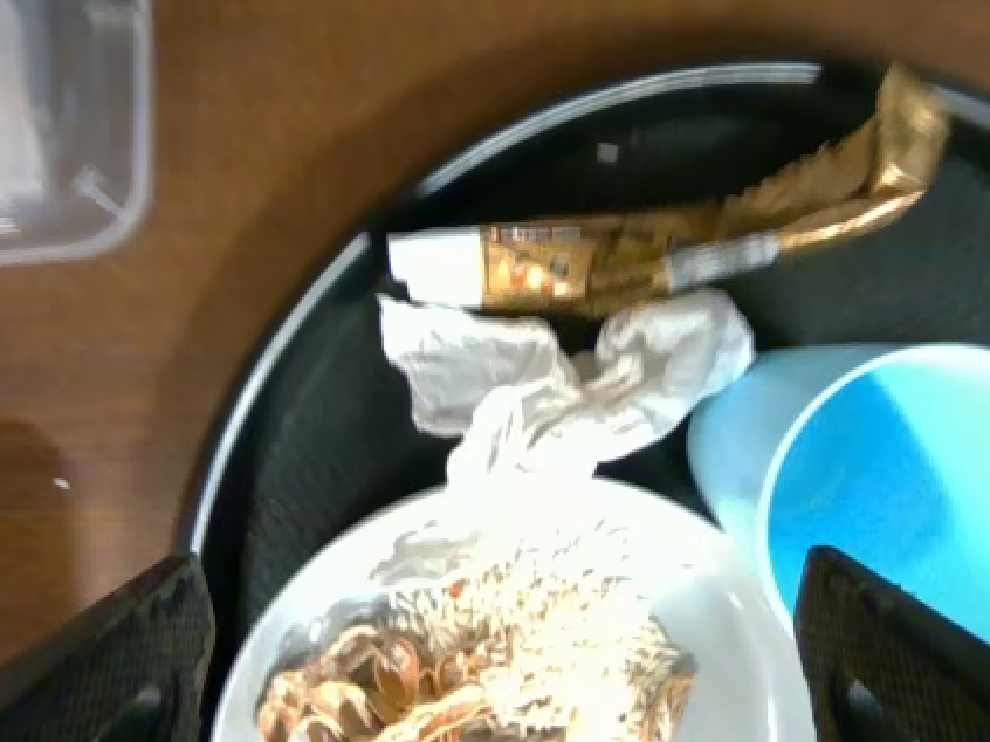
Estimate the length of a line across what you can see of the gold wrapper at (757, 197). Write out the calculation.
Physical size ≈ 13.8 cm
Opposite edges: (481, 305), (947, 123)
Size in pixels = √((947 - 481)² + (305 - 123)²) = 500 px
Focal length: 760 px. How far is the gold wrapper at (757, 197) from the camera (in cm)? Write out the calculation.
Distance = focal length · physical size / size in pixels = 760 · 13.8 / 500 = 21.0 cm
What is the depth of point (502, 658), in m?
0.232
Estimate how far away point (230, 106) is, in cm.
23.3
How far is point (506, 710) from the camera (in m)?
0.229
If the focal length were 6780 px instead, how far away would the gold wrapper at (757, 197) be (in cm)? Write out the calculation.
Distance = focal length · physical size / size in pixels = 6780 · 13.8 / 500 = 187.1 cm
